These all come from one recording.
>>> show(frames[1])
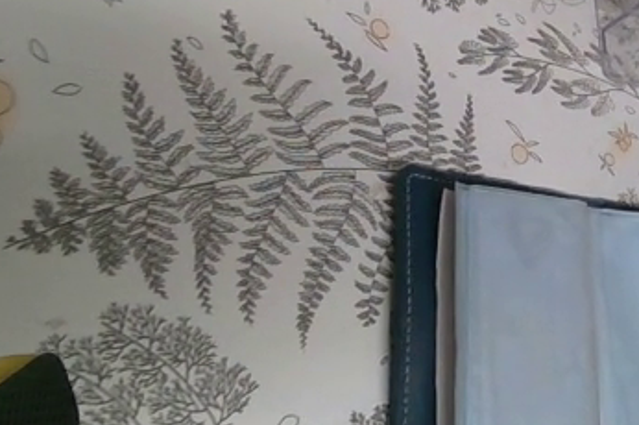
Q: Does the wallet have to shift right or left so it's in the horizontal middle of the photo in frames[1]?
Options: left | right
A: left
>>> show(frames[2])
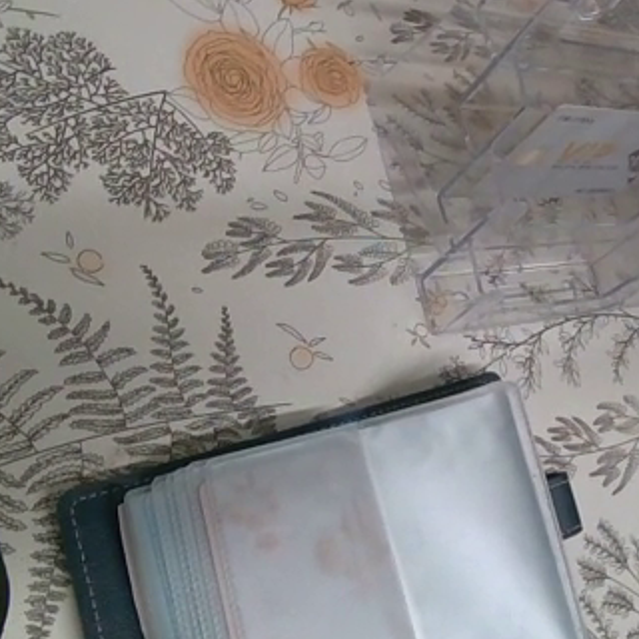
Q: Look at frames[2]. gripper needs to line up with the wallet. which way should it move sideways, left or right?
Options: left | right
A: right
